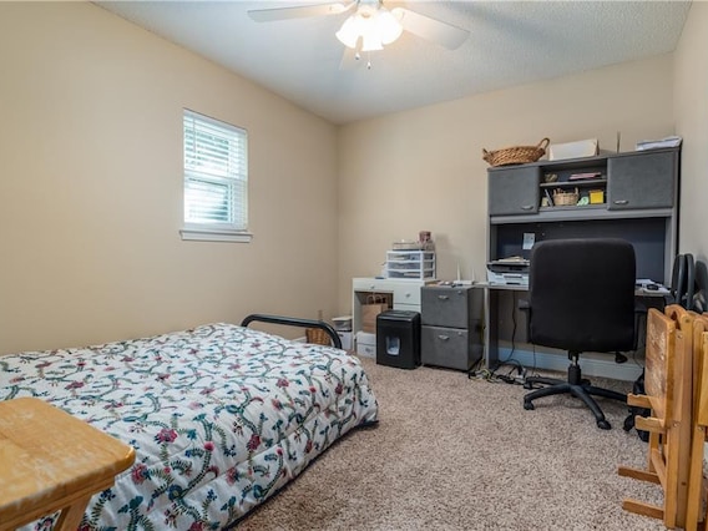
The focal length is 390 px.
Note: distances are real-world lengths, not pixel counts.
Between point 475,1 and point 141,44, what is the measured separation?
2.16 meters

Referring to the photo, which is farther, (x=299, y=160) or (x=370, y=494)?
(x=299, y=160)

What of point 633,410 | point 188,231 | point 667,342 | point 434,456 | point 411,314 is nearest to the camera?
point 667,342

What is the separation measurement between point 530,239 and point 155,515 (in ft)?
10.7

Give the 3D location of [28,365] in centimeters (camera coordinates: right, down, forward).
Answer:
(-156, 48, 181)

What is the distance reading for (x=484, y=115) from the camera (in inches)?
143

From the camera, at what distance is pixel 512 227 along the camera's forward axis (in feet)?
11.5

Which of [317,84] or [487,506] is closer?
[487,506]

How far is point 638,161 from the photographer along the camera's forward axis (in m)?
2.72

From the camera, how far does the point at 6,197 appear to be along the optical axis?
6.48 ft

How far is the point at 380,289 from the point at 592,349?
182 cm

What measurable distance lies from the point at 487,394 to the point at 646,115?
2433 millimetres

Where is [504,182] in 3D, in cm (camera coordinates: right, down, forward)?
(123, -68, 321)

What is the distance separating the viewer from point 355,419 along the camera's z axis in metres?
2.10

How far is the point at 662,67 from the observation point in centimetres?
295

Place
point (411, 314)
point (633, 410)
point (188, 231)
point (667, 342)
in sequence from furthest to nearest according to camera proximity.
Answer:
point (411, 314)
point (188, 231)
point (633, 410)
point (667, 342)

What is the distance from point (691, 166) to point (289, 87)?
2991 mm

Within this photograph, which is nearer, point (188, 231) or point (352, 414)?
point (352, 414)

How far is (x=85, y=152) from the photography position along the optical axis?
7.49 feet

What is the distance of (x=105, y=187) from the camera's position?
2.39 metres

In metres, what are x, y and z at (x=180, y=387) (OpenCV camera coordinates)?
(-0.75, 0.53, 1.66)

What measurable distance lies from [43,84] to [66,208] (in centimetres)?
69

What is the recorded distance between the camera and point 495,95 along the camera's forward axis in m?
3.57
